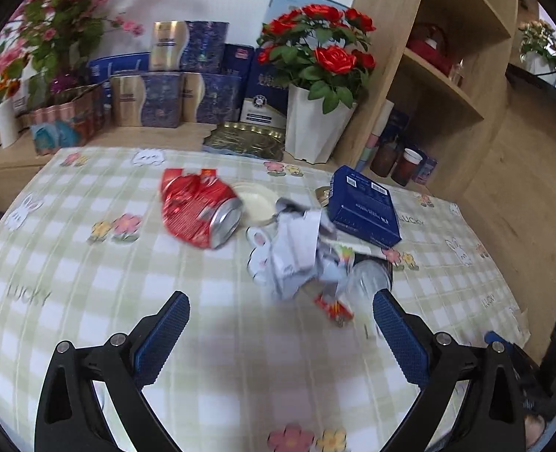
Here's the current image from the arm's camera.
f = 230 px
Find the crumpled grey-white paper wad. Give the pixel, then the depth in mm. Answer: (300,247), 205 millimetres
What's the depth to the crushed red can? Answer: That's 259 millimetres.
Give the pixel coordinates of the pale dish. Answer: (257,202)
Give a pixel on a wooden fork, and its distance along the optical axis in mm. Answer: I can't answer that: there isn't a wooden fork in the photo.
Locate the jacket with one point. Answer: This photo doesn't show any jacket.
is there a small red wrapper here Answer: yes
